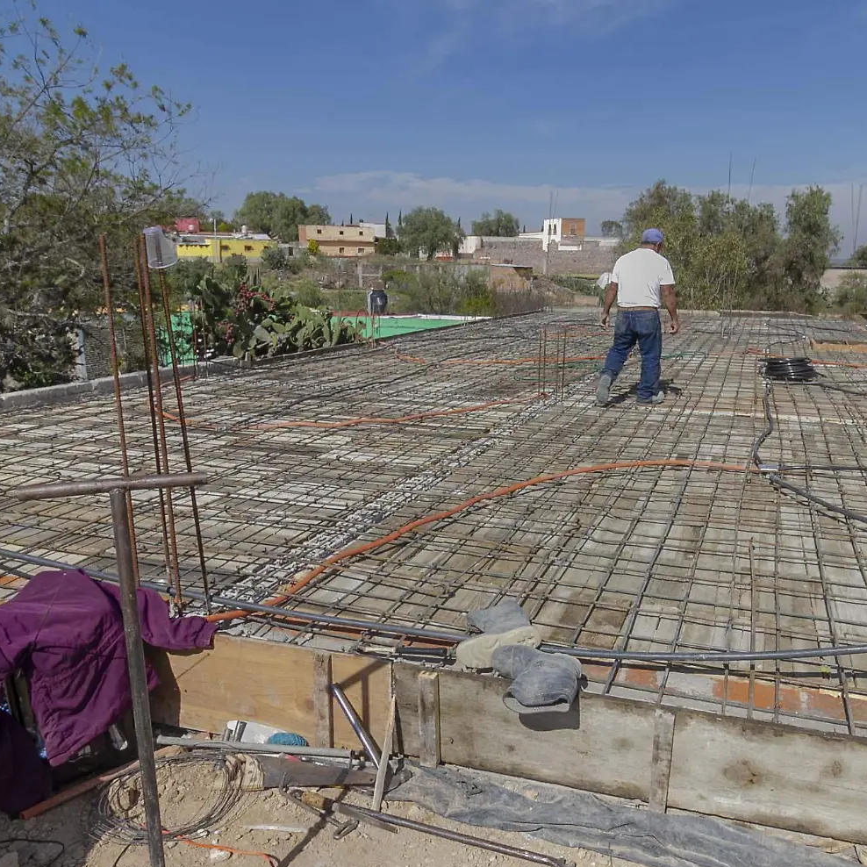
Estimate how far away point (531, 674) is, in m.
2.242
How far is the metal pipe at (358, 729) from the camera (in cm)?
252.0
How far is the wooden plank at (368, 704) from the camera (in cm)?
250.6
